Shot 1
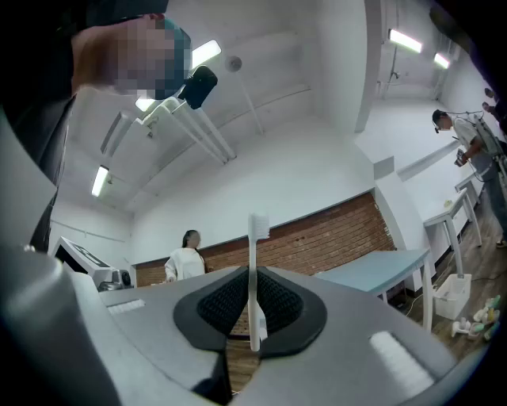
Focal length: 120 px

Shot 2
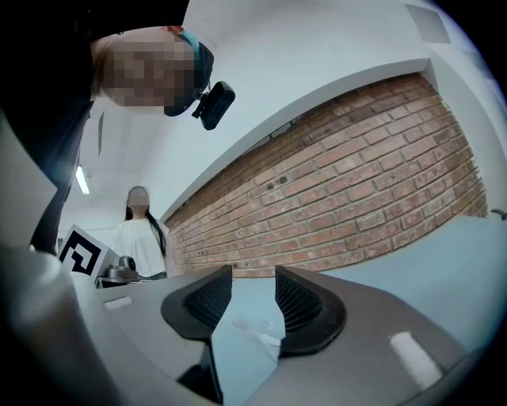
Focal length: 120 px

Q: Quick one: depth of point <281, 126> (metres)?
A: approx. 0.47 metres
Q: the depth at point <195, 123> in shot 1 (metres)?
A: approx. 1.20 metres
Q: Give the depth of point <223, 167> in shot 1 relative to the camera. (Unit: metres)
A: approx. 1.94 metres
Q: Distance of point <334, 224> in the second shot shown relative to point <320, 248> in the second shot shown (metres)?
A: approx. 0.11 metres
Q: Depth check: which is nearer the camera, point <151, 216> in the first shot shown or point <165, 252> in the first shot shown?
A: point <165, 252> in the first shot shown
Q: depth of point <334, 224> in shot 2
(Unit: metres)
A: approx. 0.40 metres
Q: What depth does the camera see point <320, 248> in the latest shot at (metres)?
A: approx. 0.43 metres
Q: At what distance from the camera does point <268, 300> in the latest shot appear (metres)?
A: approx. 0.39 metres
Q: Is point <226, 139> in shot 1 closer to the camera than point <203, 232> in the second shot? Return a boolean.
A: false
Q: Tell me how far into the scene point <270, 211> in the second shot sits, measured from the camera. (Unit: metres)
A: approx. 0.55 metres
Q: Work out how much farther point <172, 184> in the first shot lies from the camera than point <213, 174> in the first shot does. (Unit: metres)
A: approx. 0.45 metres
